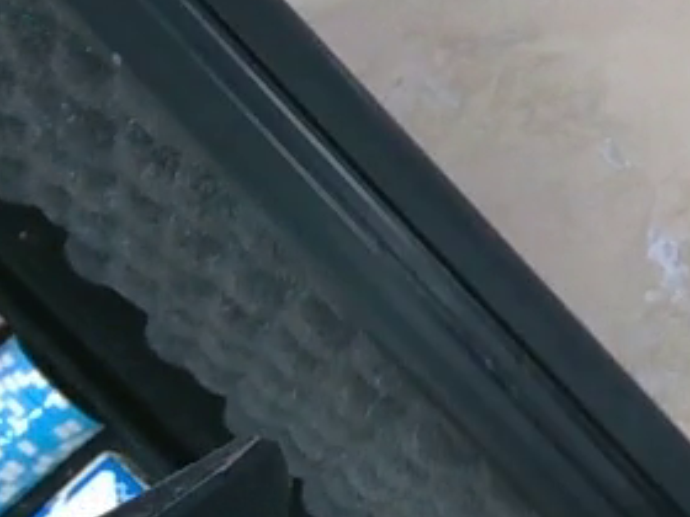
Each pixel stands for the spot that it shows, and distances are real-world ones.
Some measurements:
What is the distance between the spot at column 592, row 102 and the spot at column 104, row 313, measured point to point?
That's roughly 19.6 cm.
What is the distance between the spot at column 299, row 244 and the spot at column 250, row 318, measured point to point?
That's roughly 9.7 cm.
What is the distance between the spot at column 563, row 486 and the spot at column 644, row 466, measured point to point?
That's roughly 1.4 cm.
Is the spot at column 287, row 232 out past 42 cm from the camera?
Nope.
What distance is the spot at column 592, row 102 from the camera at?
41.9 cm or so.
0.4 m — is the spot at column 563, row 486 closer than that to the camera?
Yep.
